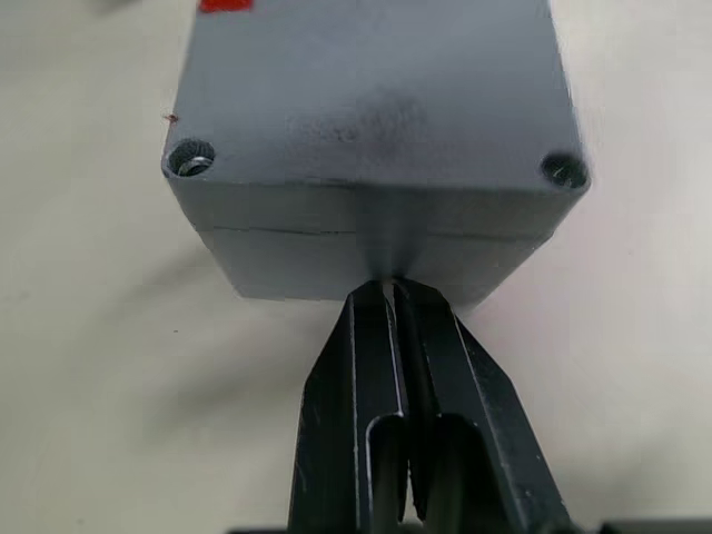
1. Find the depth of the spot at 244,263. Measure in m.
Looks like 0.092 m.
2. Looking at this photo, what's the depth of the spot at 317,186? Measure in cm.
Estimated at 6.7 cm.
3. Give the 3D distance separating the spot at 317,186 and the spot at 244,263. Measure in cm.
approx 3.3 cm
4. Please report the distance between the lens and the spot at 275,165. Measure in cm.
That's 6.8 cm.
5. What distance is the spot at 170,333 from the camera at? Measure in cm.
About 11.1 cm from the camera.
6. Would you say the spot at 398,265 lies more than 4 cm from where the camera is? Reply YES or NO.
YES
